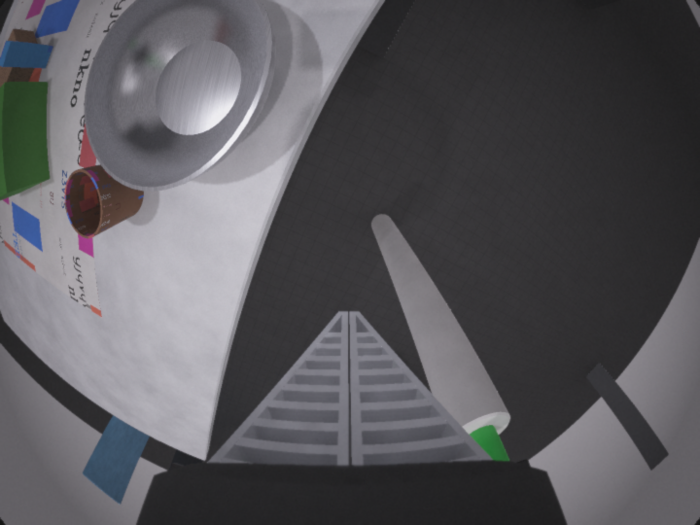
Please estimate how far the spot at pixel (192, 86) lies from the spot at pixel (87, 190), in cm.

11.3

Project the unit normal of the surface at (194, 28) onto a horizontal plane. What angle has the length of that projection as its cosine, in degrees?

55

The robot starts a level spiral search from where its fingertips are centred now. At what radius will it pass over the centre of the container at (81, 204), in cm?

18.4

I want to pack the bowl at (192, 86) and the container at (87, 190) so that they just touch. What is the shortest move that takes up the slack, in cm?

1.1

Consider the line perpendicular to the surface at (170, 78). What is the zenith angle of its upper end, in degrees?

0

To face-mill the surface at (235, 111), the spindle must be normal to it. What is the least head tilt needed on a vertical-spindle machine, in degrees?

32

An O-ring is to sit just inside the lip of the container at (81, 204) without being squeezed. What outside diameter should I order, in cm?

4.4

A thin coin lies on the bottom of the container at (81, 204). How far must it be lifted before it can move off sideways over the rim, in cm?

3.9

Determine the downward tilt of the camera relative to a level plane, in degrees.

66

